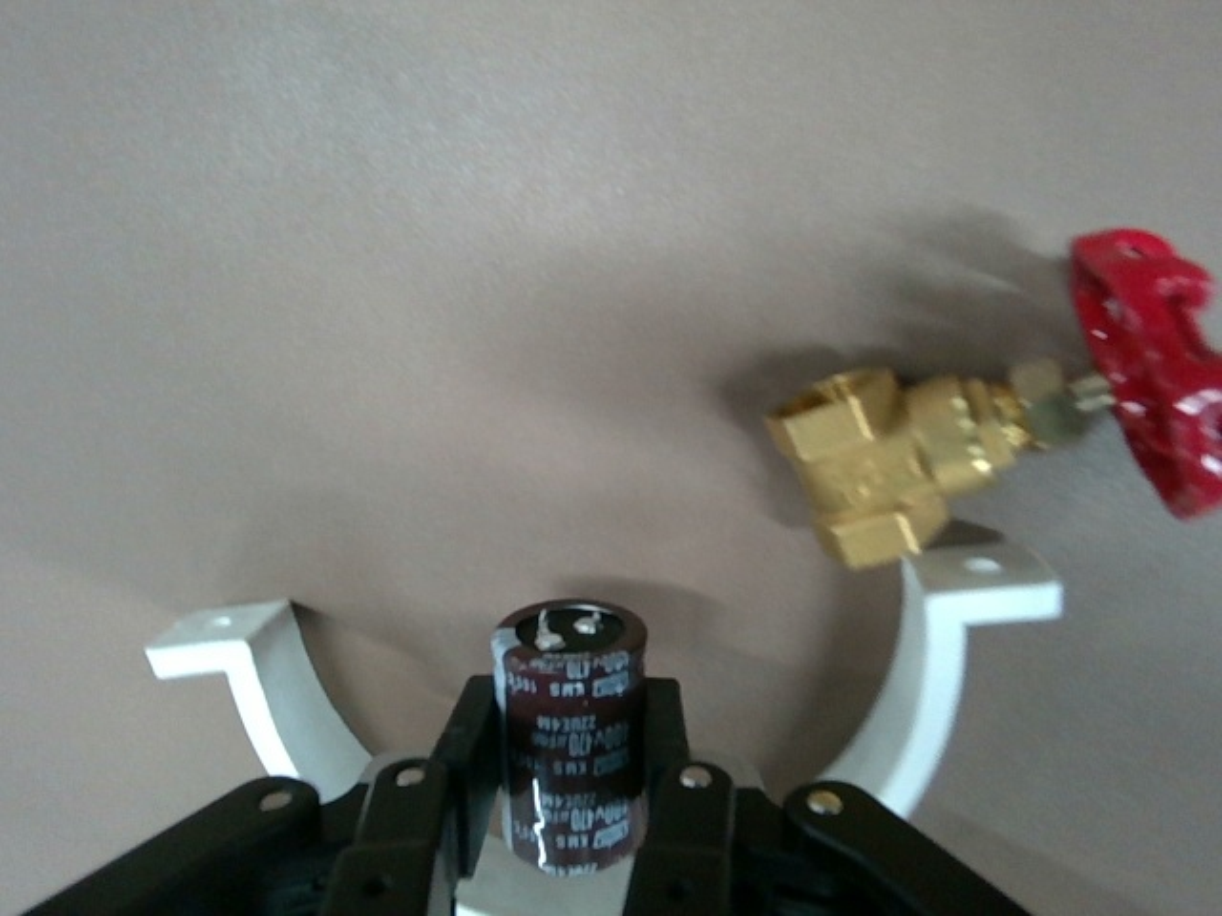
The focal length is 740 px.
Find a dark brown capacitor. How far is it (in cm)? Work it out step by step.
Pixel: (571, 707)
Edge pixels: (568, 600), (568, 874)
Span in the image = 874 − 600 = 274 px
Real span ≈ 5.3 cm
Depth = focal length × real span ÷ span in the image = 740 × 5.3 ÷ 274 = 14.3 cm
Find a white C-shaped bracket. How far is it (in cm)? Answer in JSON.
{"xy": [230, 649], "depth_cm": 16.7}
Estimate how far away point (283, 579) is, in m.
0.19
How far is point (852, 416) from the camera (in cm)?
13.8
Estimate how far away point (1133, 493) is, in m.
0.16
